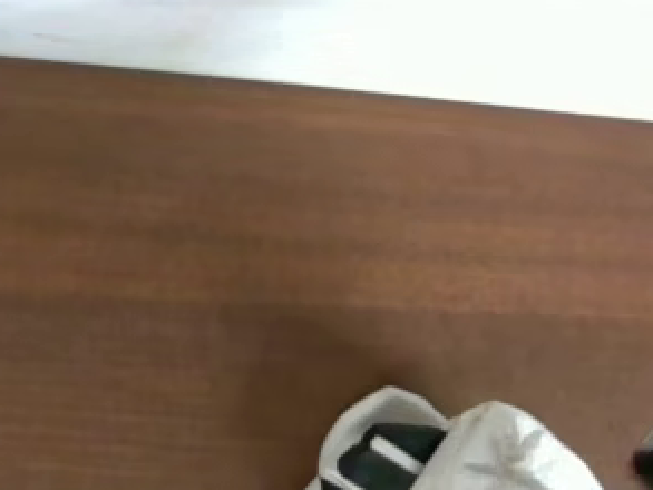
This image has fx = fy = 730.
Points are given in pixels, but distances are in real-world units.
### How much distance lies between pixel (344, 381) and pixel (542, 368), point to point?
~13.5 cm

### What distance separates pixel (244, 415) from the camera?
~41.9 cm

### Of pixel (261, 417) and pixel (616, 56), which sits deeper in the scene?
Pixel (616, 56)

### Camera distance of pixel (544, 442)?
~37.0 cm

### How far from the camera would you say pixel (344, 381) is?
~44.4 cm

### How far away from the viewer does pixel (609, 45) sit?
~47.3 cm

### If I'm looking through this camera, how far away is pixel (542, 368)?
~48.9 cm

